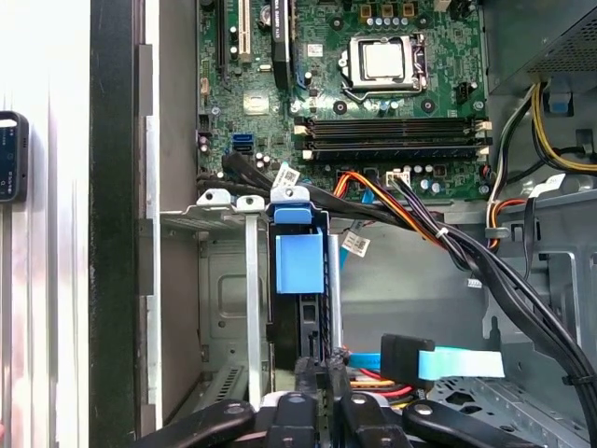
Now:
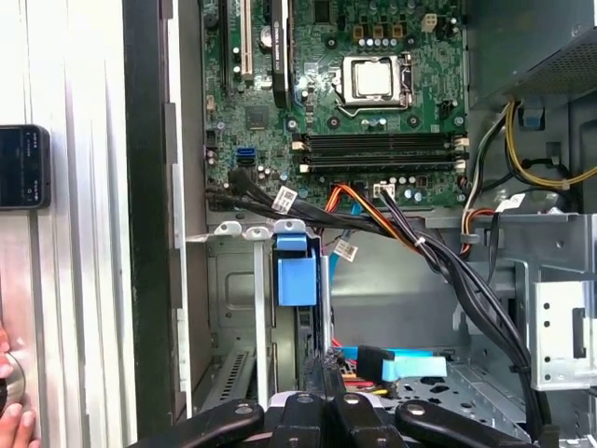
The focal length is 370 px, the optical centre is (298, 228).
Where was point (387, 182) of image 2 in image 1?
[401, 170]
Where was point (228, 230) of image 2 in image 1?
[214, 199]
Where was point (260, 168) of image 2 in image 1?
[259, 156]
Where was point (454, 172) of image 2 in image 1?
[475, 161]
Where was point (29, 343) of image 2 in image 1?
out of view
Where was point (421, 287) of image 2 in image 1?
[440, 292]
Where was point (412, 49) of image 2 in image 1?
[425, 29]
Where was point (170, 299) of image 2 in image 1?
[138, 283]
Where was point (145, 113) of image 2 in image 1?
[113, 52]
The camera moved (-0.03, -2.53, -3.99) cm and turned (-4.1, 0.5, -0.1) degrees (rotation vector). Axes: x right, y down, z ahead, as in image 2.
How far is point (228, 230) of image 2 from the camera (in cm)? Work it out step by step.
Same point in image 1: (214, 199)
Lens distortion: small
With the camera's turn undone = (214, 199) rotated by (4.1, -0.5, 0.1) degrees = (210, 172)
Disparity in y = 172 - 230 = -58 px
Pixels from centre = 172 - 228 = -56 px
Depth = (focal length × move down - pixels from centre × move ahead) / disparity = (370 × (-2.53) - (-56) × (-3.99)) / (-58) = (-936.1 - 223.44) / (-58) = -1159.54 / (-58) = 20.0 cm
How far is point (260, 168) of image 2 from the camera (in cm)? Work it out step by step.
Same point in image 1: (259, 156)
Lens distortion: small
With the camera's turn undone = (259, 156) rotated by (4.1, -0.5, 0.1) degrees = (255, 128)
Disparity in y = 128 - 168 = -40 px
Pixels from centre = 128 - 228 = -100 px
Depth = (focal length × move down - pixels from centre × move ahead) / disparity = (370 × (-2.53) - (-100) × (-3.99)) / (-40) = (-936.1 - 399) / (-40) = -1335.1 / (-40) = 33.4 cm
